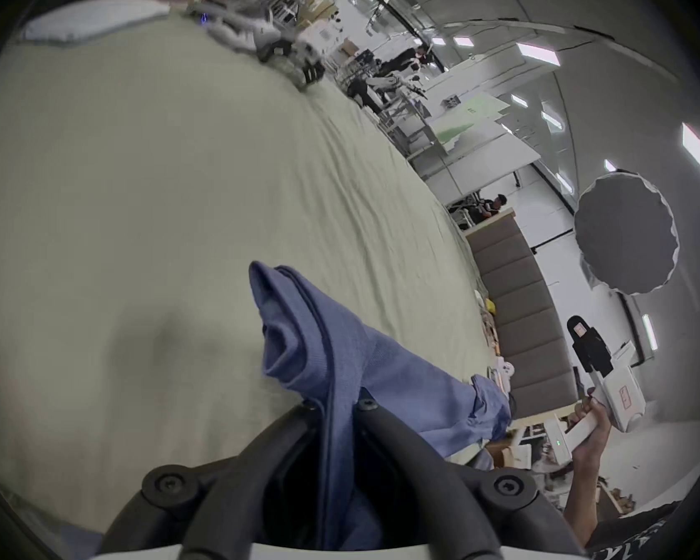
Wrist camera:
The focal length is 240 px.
Input: What's the distance from my viewpoint to pixel column 144, row 249 (cm)?
Output: 11.7
Input: i need the depth for pixel column 276, row 347
Report lengths in cm.
Output: 9.8
Input: How far is pixel column 330, row 175 from me, looking through this camera (cm)?
Output: 35.1
Input: What distance is pixel column 406, row 450 from the camera at (cm)?
Output: 5.9
